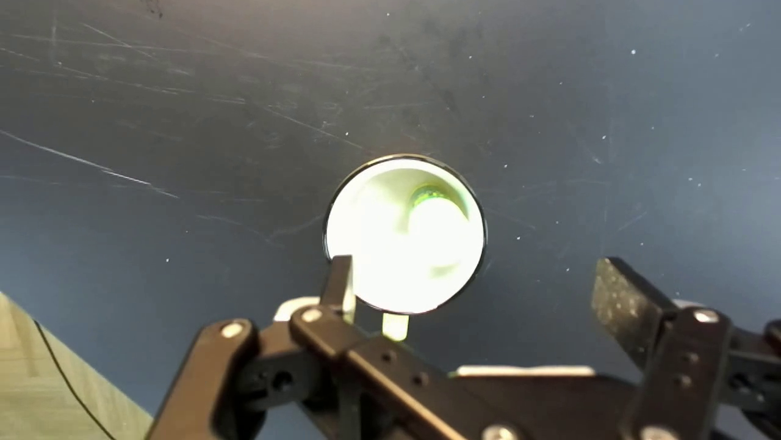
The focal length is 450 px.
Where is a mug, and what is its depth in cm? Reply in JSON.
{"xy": [373, 201], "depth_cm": 29.9}
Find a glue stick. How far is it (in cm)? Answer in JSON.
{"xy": [441, 227], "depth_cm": 24.0}
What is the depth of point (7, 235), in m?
0.372
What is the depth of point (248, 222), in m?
0.355
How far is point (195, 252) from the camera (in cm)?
36.3
